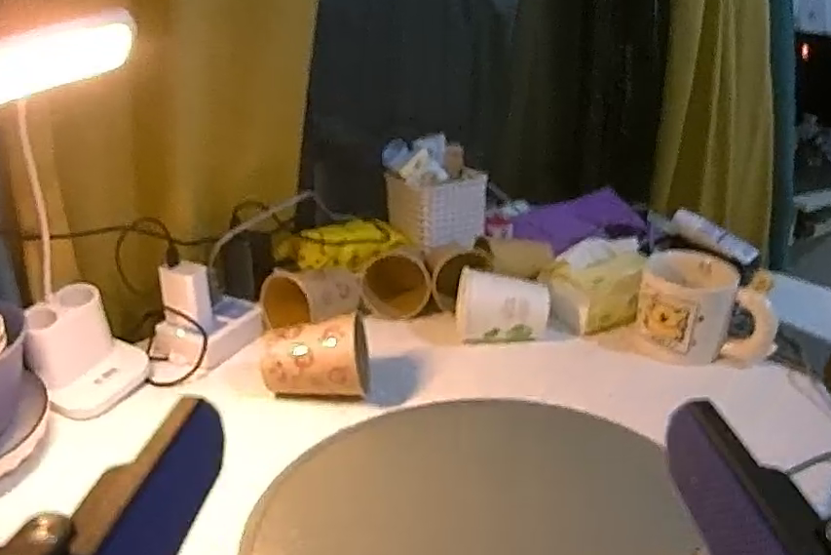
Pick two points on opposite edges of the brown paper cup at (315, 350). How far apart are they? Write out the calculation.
True size ≈ 6.1 cm
Edge pixels: (315, 323), (315, 396)
Size in pixels = 396 − 323 = 73 px
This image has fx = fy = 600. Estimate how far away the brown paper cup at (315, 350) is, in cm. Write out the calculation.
Distance from the camera = focal length × true size / size in pixels = 600 × 6.1 / 73 = 50.1 cm
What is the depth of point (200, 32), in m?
0.50
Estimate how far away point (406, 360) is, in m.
0.55
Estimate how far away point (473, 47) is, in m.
1.13
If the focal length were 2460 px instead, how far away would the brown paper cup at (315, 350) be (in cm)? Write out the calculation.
Distance from the camera = focal length × true size / size in pixels = 2460 × 6.1 / 73 = 205.6 cm
